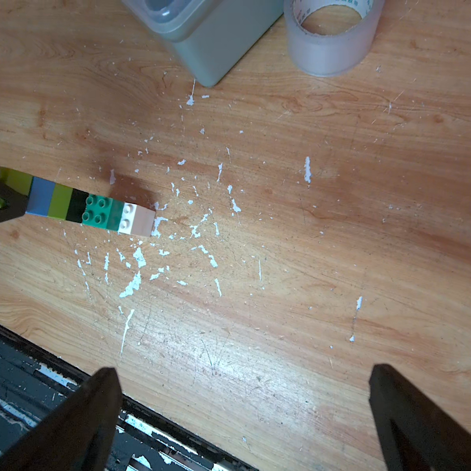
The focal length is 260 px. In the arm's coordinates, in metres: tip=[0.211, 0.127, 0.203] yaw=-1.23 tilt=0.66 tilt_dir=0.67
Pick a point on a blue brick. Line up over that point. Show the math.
Blue brick: at (41, 190)
Spot straight below the gripper: (289, 311)
Error right in the image ≈ -0.215 m
Error up in the image ≈ 0.106 m
Image right, in the arm's axes = (cos(yaw), sin(yaw)) = (cos(-1.23), sin(-1.23)) = (0.334, -0.942)
Image up, in the arm's axes = (-sin(yaw), cos(yaw)) = (0.942, 0.334)
Move = error right · image right + error up · image up = -0.215 · (0.334, -0.942) + 0.106 · (0.942, 0.334) = (0.028, 0.238) m
Target = tip + move = (0.211, 0.127) + (0.028, 0.238) = (0.239, 0.365) m
Length of the move = √(0.028² + 0.238²) = 0.240 m
Lined up to begin with (within 0.02 m)? 0.240 ≥ 0.02, so no
